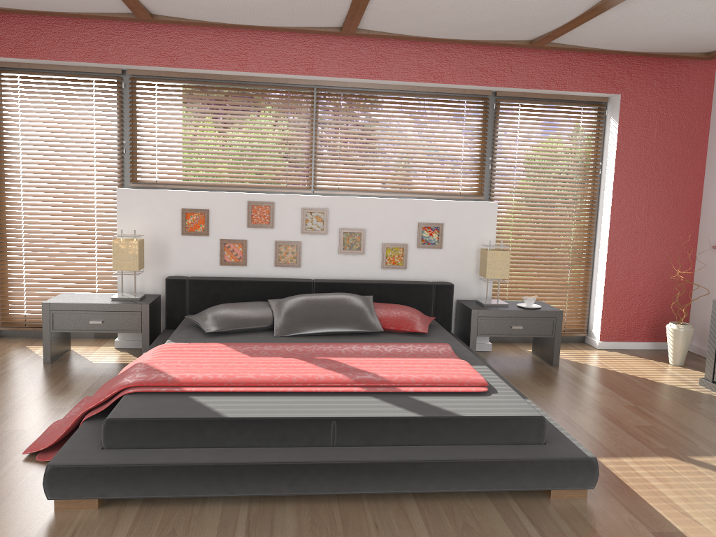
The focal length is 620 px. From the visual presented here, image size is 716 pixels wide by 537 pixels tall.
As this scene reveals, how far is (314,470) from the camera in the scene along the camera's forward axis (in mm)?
2425

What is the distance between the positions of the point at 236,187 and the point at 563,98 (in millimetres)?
2775

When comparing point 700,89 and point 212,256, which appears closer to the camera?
point 212,256

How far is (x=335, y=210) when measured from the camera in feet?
15.6

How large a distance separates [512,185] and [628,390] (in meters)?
1.91

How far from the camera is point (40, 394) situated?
143 inches

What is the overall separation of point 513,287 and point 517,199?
74 cm

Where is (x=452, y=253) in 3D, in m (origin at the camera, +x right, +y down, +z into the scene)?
(0.74, -0.12, 4.90)

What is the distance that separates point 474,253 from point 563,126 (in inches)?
52.8

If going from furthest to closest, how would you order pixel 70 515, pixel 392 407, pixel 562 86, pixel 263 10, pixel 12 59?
1. pixel 562 86
2. pixel 12 59
3. pixel 263 10
4. pixel 392 407
5. pixel 70 515

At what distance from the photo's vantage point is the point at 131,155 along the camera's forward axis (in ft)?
15.8

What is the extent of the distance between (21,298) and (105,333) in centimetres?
69

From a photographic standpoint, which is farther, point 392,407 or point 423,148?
point 423,148

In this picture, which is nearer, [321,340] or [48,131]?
[321,340]

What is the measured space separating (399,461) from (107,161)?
11.5 feet

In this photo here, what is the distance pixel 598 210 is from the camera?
5310mm

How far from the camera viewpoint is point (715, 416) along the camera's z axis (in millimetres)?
3682

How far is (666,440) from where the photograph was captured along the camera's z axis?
3.28 m

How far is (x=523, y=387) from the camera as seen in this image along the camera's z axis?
4.09 metres

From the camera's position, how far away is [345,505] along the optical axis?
8.11 feet

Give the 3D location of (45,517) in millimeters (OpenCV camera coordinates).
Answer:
(-1162, 923, 2303)

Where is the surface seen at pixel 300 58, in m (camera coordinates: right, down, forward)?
(-0.44, -1.59, 4.68)

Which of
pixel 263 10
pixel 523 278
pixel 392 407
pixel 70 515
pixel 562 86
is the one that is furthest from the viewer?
pixel 523 278
